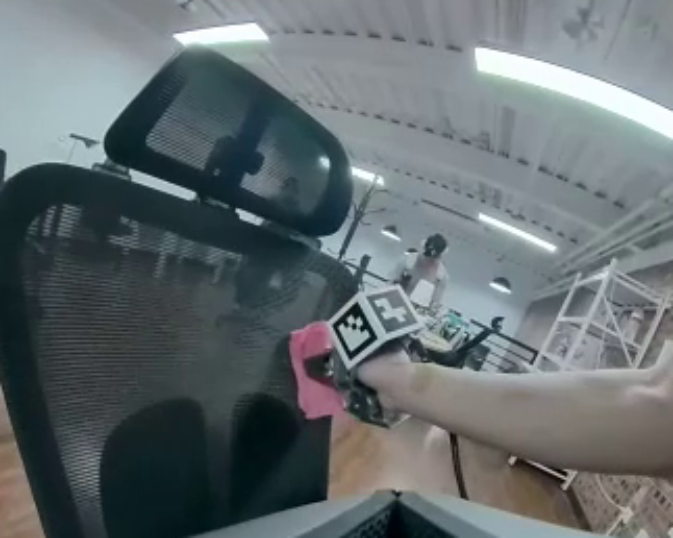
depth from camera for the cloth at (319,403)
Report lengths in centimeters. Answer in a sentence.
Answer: The camera sees the cloth at (319,403) at a depth of 44 cm.
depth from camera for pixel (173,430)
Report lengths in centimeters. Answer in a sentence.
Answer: The camera sees pixel (173,430) at a depth of 32 cm.
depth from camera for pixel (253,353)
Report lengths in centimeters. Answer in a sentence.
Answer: The camera sees pixel (253,353) at a depth of 42 cm.
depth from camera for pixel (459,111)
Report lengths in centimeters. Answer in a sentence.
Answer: The camera sees pixel (459,111) at a depth of 310 cm.
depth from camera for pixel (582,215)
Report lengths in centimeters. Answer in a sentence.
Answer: The camera sees pixel (582,215) at a depth of 298 cm.
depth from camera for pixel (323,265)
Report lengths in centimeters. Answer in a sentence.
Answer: The camera sees pixel (323,265) at a depth of 54 cm.
